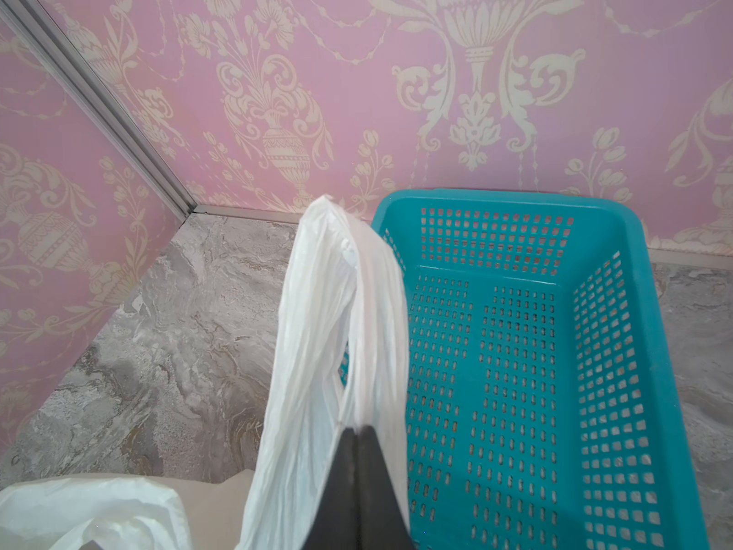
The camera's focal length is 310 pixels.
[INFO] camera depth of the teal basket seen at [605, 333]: 296 millimeters
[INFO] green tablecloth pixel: Not in frame
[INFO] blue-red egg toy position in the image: No blue-red egg toy in view
